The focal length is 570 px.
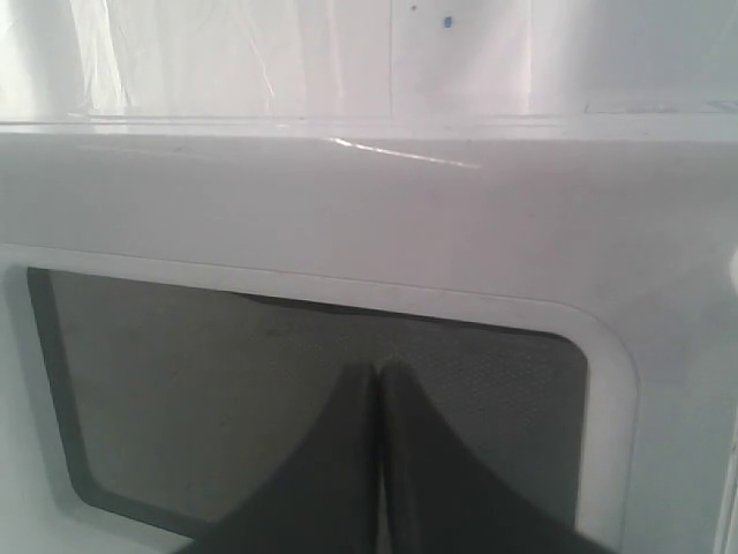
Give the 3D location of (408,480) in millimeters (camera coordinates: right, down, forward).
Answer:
(6, 30, 77)

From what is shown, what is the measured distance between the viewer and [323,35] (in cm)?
59.3

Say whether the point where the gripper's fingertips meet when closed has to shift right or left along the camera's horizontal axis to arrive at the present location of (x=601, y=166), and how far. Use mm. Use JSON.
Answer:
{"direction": "right", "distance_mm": 54}

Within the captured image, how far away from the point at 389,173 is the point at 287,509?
0.349ft

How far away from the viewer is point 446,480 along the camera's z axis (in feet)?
0.246

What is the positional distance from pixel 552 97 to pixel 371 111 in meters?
0.181

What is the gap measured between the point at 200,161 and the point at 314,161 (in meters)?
0.041

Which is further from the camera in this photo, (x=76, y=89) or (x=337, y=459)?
(x=76, y=89)

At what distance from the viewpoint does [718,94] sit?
0.483 meters

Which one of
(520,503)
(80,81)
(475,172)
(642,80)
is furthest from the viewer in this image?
(80,81)

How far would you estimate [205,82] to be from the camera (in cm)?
64.8

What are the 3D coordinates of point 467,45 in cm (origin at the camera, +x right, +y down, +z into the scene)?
(9.6, -19.9, 54.7)

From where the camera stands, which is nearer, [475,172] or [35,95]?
[475,172]

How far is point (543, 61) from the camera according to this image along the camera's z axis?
0.527 meters

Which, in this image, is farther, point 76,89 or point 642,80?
point 76,89

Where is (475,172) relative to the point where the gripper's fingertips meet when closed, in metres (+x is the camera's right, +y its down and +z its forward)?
(0.027, -0.055, 0.028)

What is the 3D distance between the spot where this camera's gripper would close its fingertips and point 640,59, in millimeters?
488

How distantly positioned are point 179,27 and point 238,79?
8.7 cm

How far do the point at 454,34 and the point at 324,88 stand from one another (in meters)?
0.147

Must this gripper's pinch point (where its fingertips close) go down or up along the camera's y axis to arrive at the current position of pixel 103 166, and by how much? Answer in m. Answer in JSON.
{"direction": "up", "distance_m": 0.064}

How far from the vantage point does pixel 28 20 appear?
686 millimetres

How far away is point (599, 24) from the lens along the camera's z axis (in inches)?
19.72

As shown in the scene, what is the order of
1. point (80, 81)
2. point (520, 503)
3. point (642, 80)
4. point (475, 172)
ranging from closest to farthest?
point (520, 503), point (475, 172), point (642, 80), point (80, 81)

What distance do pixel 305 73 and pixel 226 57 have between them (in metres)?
0.094

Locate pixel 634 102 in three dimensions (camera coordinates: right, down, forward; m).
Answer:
(0.237, -0.134, 0.508)

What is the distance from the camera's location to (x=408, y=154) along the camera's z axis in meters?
0.155

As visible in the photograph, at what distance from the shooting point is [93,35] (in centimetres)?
66.9
